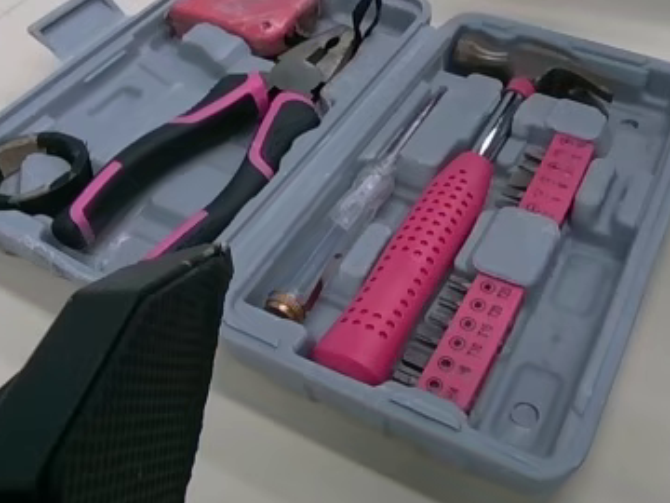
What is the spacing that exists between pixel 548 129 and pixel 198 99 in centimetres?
14.1

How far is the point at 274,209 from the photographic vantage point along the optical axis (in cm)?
25.3

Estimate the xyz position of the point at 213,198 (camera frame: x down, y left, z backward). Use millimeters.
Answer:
(-19, 43, -267)

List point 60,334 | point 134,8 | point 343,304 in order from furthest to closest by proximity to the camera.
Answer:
point 134,8, point 343,304, point 60,334

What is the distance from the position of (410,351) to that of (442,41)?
15.4 cm

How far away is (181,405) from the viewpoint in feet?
0.289

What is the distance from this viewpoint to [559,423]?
7.89 inches

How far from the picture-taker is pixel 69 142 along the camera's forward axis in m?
0.285

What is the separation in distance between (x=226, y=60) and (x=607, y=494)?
226 millimetres

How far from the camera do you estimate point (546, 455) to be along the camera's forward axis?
19.5 cm

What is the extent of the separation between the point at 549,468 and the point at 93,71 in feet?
0.802

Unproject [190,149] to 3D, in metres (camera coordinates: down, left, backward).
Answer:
(-0.039, 0.054, -0.281)

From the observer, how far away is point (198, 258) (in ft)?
0.316

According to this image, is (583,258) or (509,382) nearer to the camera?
(509,382)

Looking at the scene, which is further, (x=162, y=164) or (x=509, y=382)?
(x=162, y=164)

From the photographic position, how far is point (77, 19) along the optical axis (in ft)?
1.057

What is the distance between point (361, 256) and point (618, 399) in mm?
92

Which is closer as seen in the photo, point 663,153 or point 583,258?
point 583,258

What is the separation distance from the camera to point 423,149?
0.879ft

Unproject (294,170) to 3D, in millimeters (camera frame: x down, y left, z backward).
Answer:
(-29, 14, -266)

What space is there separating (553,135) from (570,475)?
13.6 centimetres

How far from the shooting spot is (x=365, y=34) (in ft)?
1.053

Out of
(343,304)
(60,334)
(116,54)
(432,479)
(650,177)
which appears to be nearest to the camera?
(60,334)
